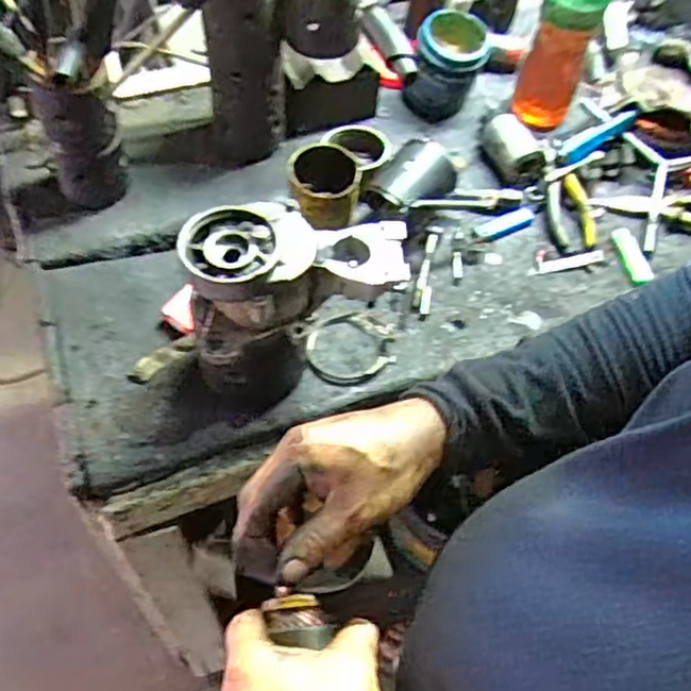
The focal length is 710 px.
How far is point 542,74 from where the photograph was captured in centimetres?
92.5

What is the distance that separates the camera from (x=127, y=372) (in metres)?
0.73

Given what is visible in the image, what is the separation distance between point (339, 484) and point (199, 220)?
27.2cm

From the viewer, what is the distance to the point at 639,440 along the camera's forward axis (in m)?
0.42

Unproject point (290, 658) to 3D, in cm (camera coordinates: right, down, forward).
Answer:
(-3.1, 17.5, 39.4)

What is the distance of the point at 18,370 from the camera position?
1.55 metres

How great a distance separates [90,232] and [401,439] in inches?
20.13

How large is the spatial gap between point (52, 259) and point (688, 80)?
805 mm

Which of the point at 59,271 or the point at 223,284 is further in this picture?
the point at 59,271

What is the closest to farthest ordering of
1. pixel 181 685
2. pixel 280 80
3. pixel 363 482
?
pixel 363 482 < pixel 280 80 < pixel 181 685

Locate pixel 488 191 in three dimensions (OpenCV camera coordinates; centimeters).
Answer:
(17.6, -18.9, 87.1)

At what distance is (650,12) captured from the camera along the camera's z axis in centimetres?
107.8

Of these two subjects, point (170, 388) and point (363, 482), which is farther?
point (170, 388)

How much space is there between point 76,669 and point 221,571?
1.00 meters

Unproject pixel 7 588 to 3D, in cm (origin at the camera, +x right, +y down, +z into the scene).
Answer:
(-62.5, 45.0, 130.8)

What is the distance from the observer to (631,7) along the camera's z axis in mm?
1091

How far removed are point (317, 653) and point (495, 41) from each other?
885mm

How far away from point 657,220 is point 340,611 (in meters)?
0.67

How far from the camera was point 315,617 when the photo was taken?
1.397ft

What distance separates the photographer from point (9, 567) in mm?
1329

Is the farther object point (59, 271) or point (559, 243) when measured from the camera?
point (559, 243)

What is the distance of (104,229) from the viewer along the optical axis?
799mm

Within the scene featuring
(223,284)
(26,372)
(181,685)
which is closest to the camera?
(223,284)
